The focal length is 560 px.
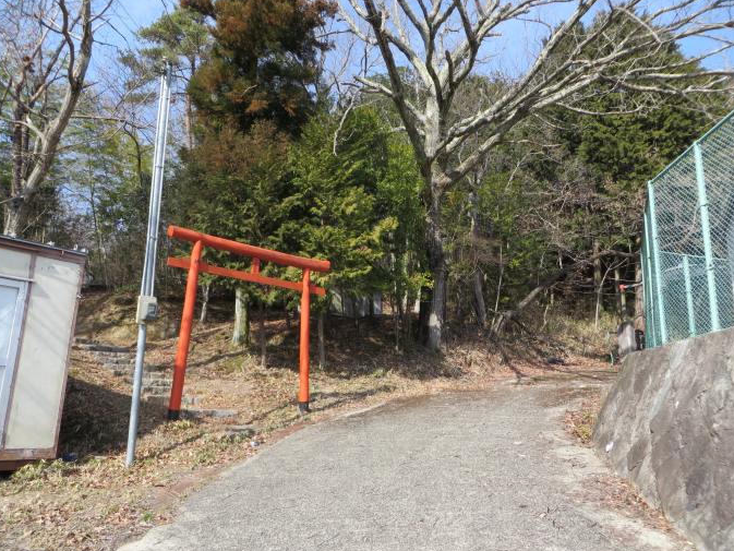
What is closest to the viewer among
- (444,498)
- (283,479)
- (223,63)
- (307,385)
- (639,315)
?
(444,498)

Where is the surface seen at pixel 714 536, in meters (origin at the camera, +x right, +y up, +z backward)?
(2.30, -1.73, -3.70)

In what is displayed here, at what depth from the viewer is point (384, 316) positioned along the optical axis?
19.5 metres

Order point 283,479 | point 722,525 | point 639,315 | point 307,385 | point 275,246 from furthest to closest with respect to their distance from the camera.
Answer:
point 639,315 > point 275,246 > point 307,385 > point 283,479 > point 722,525

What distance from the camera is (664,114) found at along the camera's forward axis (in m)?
19.5

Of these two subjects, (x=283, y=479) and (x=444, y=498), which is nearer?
(x=444, y=498)

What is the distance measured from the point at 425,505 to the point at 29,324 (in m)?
5.49

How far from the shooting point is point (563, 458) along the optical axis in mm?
6231

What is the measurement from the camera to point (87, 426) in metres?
8.73

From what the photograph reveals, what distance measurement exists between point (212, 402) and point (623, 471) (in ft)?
26.3

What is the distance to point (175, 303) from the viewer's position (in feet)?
69.7

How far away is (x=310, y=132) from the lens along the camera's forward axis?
14425 millimetres

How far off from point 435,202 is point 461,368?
15.8 feet

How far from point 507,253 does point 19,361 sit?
50.3 ft

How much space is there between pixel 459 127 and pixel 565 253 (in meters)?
7.44

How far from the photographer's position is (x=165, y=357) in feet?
52.7

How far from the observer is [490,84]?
20.5 meters

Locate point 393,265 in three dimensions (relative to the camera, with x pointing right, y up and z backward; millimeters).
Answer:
(734, 274, -15659)

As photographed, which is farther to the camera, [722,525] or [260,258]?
[260,258]

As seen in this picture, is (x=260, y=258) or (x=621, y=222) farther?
(x=621, y=222)

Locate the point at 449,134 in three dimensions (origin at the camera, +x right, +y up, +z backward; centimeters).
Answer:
(213, 362, -1438)

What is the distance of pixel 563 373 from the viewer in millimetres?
16715

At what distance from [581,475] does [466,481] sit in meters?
1.16
